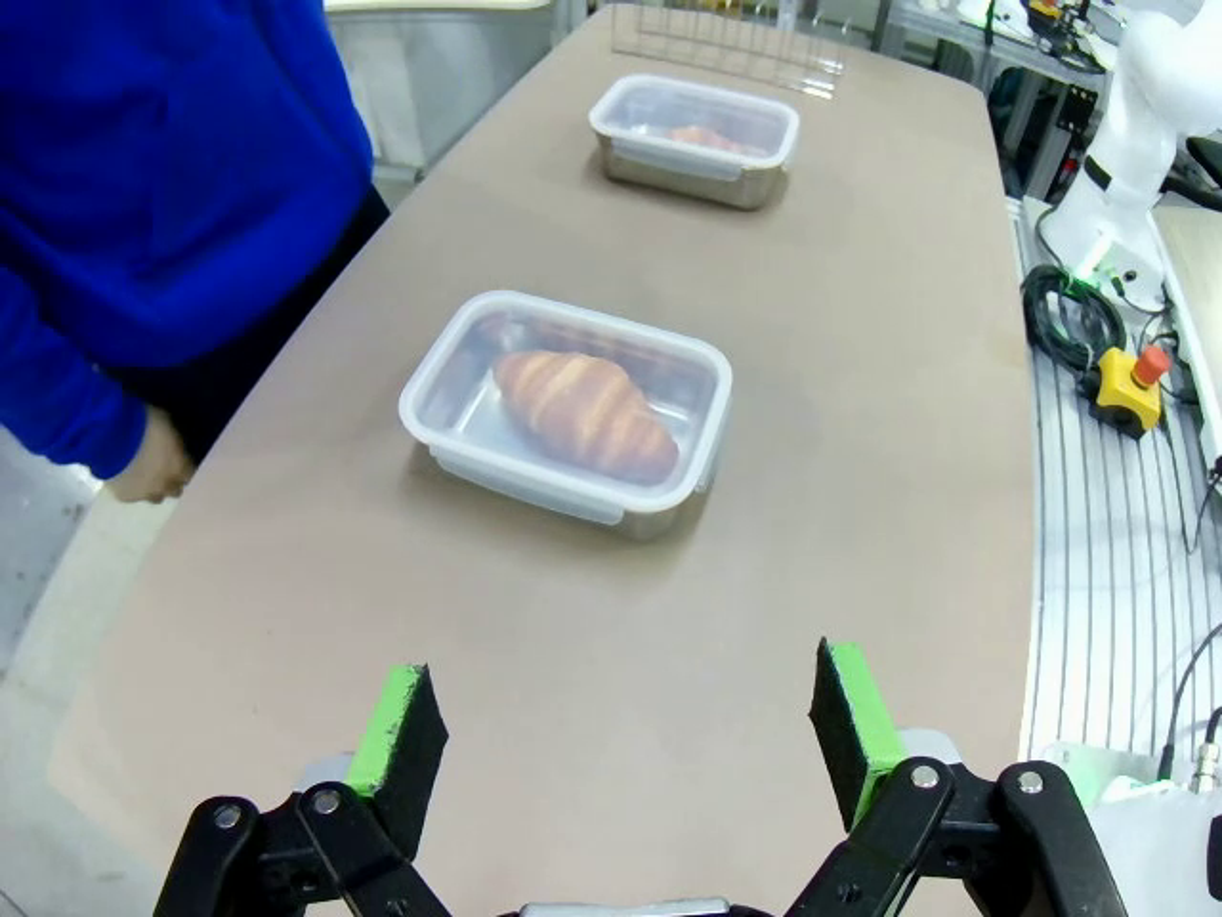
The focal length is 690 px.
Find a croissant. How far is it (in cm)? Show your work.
Location: (583, 411)
Endpoints: (499, 388), (669, 433)
Apparent size = √((669 − 499)² + (433 − 388)²) = 176 px
Actual size ≈ 12.0 cm
Distance = focal length × actual size / apparent size = 690 × 12.0 / 176 = 47.0 cm
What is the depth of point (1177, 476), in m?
0.628
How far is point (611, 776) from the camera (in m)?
0.355
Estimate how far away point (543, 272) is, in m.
0.567
